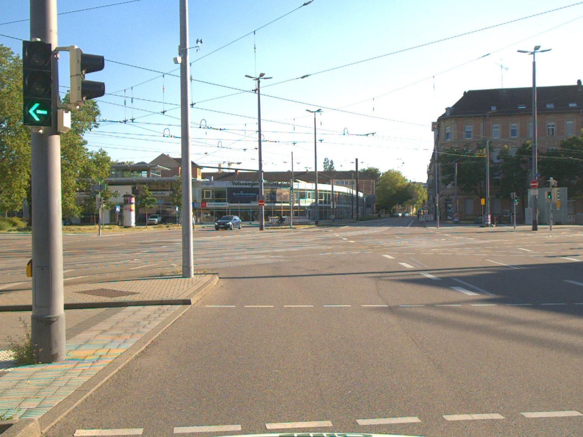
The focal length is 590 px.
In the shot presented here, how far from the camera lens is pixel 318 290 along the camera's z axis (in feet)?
41.0

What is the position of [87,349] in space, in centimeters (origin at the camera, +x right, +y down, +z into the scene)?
(-232, 143, 673)

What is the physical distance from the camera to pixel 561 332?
8183 millimetres

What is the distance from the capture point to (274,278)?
48.5 feet

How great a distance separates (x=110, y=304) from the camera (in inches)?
392

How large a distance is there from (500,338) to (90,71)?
586cm

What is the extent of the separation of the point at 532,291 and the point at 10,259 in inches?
732

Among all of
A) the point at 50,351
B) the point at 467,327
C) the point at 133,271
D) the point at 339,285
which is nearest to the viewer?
the point at 50,351

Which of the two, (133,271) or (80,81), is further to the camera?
(133,271)

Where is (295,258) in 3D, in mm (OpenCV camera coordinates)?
(149, 1330, 20655)

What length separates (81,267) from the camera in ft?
58.6

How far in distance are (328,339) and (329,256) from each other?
13659 millimetres

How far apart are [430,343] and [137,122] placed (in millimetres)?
20719

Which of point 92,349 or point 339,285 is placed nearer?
point 92,349

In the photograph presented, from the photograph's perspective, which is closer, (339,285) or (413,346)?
(413,346)

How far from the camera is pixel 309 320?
8882mm

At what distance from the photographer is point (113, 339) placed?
7.24 metres

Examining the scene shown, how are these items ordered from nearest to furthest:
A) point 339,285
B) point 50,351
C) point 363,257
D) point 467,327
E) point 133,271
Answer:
point 50,351 < point 467,327 < point 339,285 < point 133,271 < point 363,257

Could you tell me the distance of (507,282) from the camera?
47.4 ft

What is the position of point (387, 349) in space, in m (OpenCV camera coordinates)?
(1.14, 1.48, 6.95)

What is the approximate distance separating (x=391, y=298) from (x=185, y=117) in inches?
238

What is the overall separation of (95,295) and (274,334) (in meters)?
4.42

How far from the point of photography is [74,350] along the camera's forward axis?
6.72 meters
